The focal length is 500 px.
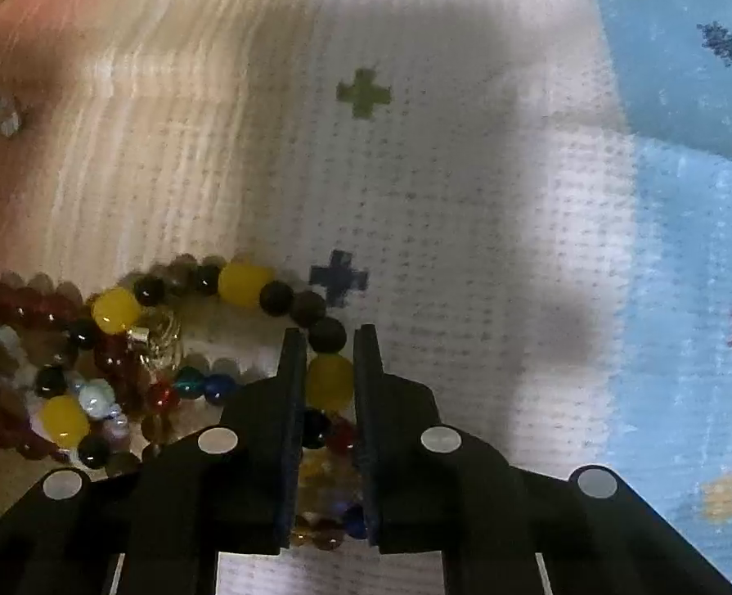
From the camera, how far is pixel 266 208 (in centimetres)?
14.2

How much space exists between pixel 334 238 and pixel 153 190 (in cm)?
5.9

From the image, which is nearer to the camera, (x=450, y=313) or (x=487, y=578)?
(x=487, y=578)

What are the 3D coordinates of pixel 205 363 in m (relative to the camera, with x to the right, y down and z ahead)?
(-0.045, 0.020, 0.137)

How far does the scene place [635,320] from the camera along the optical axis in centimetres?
13.4

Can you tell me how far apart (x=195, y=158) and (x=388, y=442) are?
106mm

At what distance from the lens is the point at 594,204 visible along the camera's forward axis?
0.452ft

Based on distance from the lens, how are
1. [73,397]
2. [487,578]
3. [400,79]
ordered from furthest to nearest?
1. [400,79]
2. [73,397]
3. [487,578]

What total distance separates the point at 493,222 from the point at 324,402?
6.8 centimetres

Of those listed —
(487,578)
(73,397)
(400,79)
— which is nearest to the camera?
(487,578)

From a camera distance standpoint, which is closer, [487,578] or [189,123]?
[487,578]

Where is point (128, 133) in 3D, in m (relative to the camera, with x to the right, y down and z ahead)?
(-0.078, -0.052, 0.146)

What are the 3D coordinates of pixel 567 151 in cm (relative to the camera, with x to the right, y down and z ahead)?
(6.2, -4.3, 13.9)

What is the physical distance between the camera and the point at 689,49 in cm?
14.6

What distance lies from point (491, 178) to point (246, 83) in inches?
3.24

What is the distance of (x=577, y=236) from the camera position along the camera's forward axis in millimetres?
137

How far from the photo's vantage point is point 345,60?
0.146 meters

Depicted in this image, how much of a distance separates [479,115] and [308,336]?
82mm

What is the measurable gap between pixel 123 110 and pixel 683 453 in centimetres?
21.3

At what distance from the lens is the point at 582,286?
0.444 feet

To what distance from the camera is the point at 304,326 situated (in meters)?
0.136

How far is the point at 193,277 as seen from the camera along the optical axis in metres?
0.138
